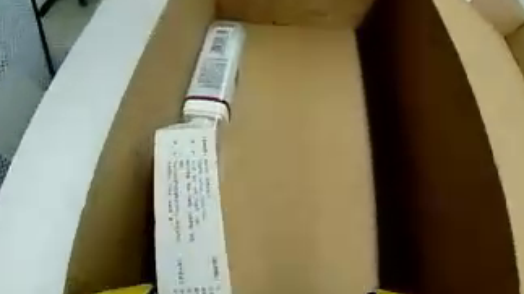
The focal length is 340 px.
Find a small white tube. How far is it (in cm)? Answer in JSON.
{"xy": [211, 88], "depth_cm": 21.0}
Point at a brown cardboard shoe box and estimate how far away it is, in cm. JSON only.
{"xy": [411, 148], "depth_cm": 19.1}
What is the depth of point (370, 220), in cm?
19.1
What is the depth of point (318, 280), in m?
0.172
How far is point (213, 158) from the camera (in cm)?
14.7
